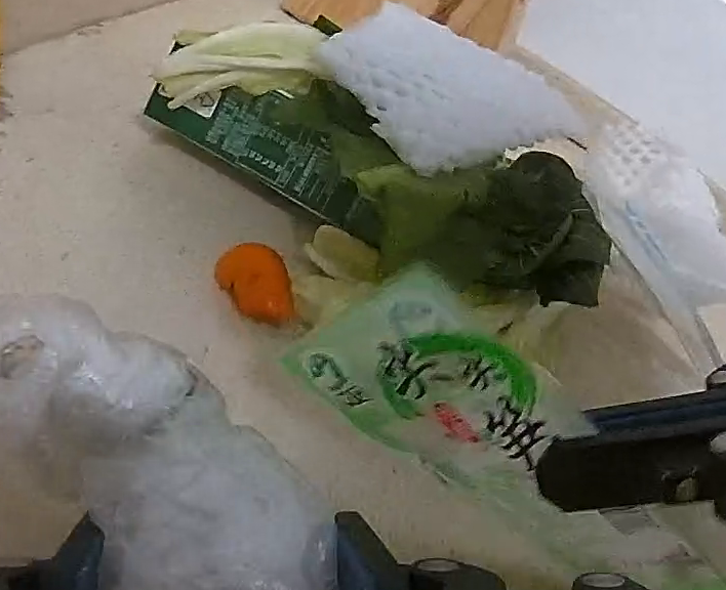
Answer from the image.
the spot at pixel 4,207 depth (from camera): 9.8 inches.
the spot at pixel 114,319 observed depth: 9.2 inches.
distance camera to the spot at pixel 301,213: 12.9 inches.
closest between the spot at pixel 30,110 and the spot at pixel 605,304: The spot at pixel 30,110.
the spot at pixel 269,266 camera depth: 10.2 inches.
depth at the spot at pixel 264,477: 4.9 inches.
